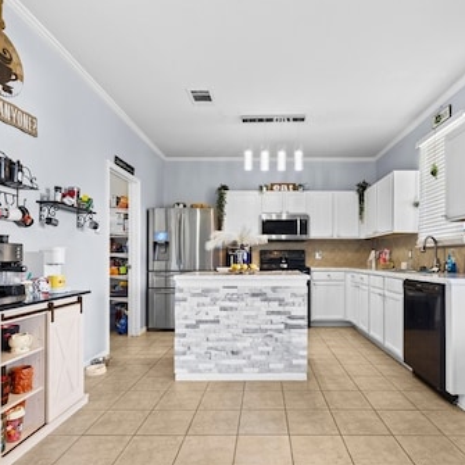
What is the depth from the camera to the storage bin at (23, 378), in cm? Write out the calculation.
Edges: (21, 365), (21, 394)
Real size across the view ≈ 17.0 cm
Size in pixels = 394 - 365 = 29 px
Focal length ≈ 390 px
Distance from the camera = focal length × real size / size in pixels = 390 × 17.0 / 29 = 228.6 cm
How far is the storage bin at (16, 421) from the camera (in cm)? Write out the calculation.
Edges: (17, 405), (11, 442)
Real size across the view ≈ 21.4 cm
Size in pixels = √((17 - 11)² + (442 - 405)²) = 37 px
Distance from the camera = focal length × real size / size in pixels = 390 × 21.4 / 37 = 225.6 cm
